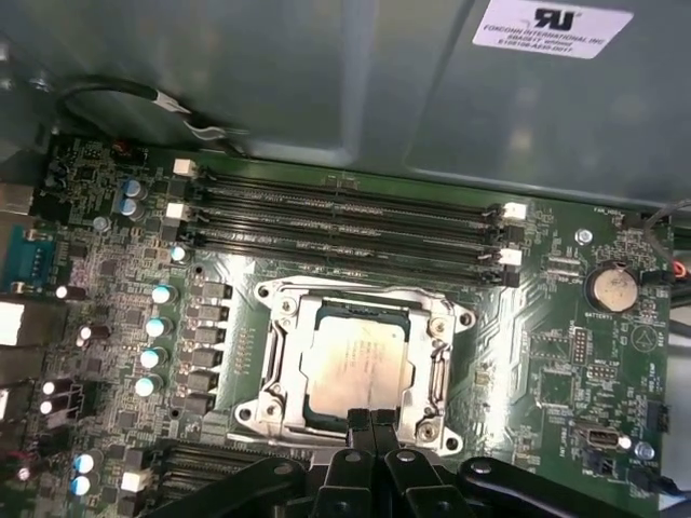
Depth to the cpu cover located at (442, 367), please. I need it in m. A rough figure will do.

0.19 m.

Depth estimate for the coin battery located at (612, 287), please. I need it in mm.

195 mm.

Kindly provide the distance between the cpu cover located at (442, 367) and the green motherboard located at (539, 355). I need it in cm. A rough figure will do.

5 cm.

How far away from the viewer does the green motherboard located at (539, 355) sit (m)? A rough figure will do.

0.20 m.

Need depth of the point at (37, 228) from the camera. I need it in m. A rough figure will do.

0.20 m.

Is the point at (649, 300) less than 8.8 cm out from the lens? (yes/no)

No.

